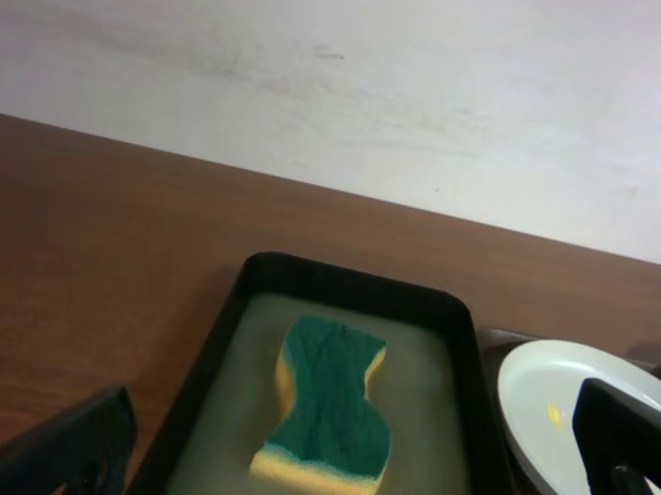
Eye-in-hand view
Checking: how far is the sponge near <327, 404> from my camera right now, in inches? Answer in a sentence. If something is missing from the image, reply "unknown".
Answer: The depth is 10.4 inches.
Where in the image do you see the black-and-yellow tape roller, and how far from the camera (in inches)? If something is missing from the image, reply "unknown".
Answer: unknown
